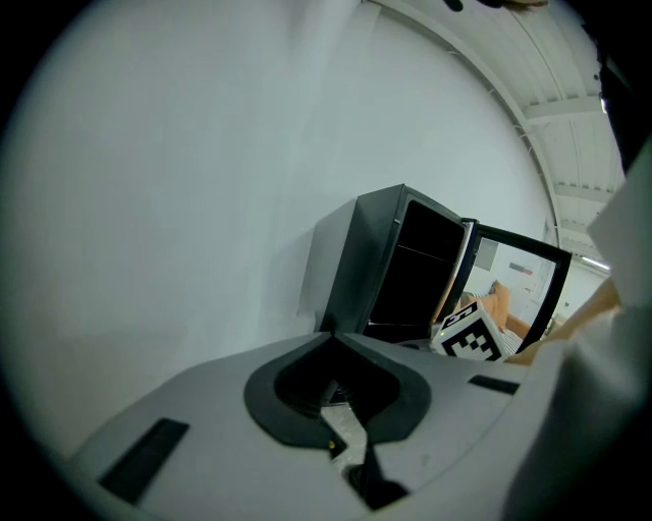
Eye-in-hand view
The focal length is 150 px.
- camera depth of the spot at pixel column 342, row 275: 0.710m
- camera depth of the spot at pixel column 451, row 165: 0.749m
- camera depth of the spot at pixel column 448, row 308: 0.521m
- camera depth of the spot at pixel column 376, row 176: 0.701m
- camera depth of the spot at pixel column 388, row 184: 0.724m
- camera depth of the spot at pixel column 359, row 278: 0.552m
